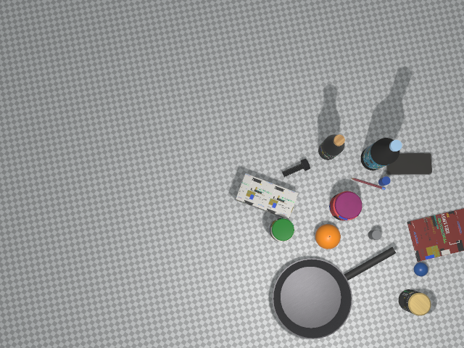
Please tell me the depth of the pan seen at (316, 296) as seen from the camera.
~6.5 feet
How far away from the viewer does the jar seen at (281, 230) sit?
~6.2 feet
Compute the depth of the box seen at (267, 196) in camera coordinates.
~6.4 feet
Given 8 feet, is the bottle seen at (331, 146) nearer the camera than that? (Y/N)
Y
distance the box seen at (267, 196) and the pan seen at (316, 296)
~1.1 feet
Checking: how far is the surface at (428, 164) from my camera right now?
~6.6 feet
